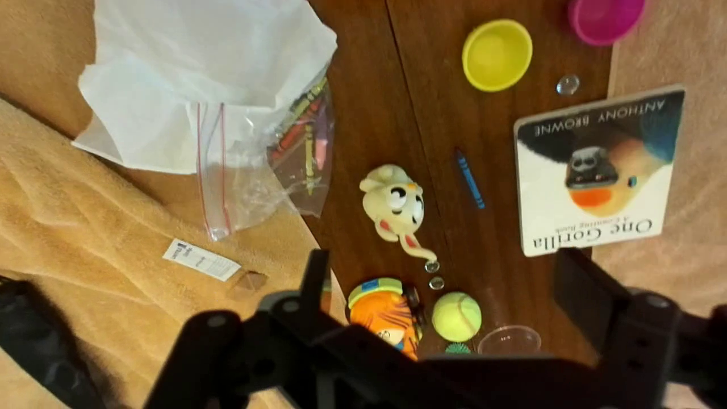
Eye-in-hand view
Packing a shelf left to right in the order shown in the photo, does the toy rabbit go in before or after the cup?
Before.
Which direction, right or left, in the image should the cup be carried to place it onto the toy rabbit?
Left.
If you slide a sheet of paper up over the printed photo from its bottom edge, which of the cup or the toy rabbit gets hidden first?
The toy rabbit.
